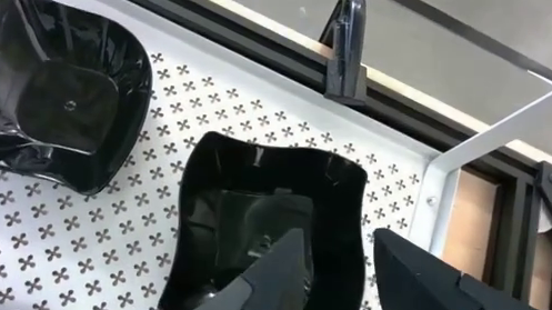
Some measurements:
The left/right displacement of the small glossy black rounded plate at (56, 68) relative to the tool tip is 14 centimeters to the left.
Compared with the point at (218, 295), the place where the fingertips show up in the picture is higher.
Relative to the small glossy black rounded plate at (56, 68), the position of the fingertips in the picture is lower.
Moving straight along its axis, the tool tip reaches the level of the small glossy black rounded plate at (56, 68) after 10 centimeters.
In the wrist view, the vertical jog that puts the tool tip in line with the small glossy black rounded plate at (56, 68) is 5 centimeters up.
